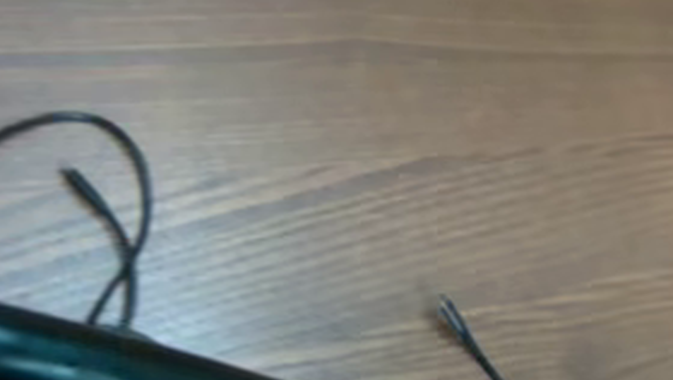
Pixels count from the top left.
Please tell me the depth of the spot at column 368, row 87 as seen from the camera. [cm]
About 59.8 cm.
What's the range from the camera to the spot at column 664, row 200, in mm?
Maybe 672 mm.
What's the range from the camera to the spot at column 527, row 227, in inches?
Close to 23.9 in.
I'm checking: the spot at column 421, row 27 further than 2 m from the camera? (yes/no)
no
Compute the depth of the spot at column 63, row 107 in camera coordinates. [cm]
Its depth is about 51.2 cm.
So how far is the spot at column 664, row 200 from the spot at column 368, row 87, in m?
approx 0.292 m
